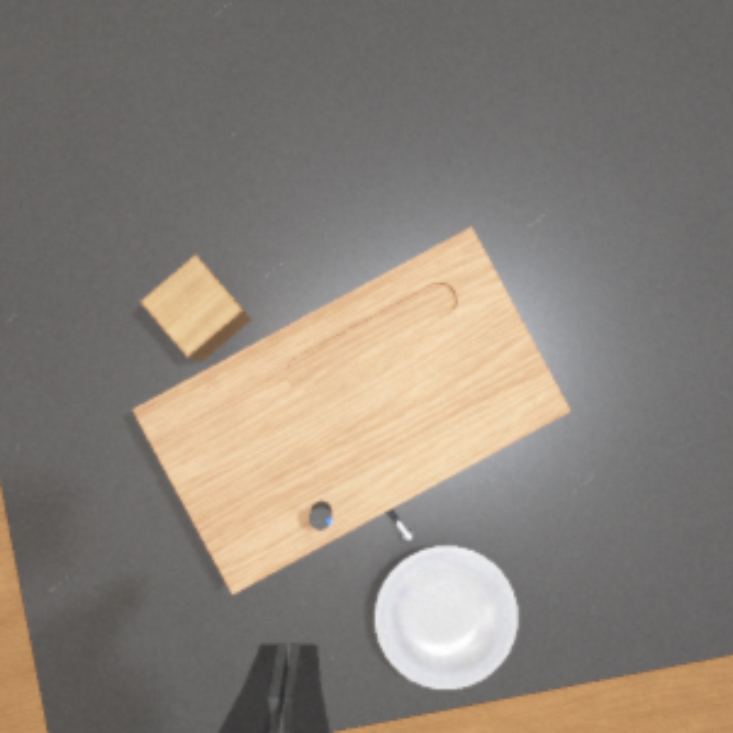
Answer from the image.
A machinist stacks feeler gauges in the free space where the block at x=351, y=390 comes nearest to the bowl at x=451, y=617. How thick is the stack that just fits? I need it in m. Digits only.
0.03
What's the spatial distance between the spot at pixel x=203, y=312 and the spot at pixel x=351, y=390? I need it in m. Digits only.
0.09
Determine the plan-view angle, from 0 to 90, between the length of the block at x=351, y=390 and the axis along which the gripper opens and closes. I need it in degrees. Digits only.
29
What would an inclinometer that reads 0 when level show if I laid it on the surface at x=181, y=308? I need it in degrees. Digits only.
0
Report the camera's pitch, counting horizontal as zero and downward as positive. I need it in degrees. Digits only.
85
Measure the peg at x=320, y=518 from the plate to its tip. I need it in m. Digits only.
0.02
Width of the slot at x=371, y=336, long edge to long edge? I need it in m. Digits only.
0.02
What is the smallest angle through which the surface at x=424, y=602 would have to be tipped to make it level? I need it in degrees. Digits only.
0
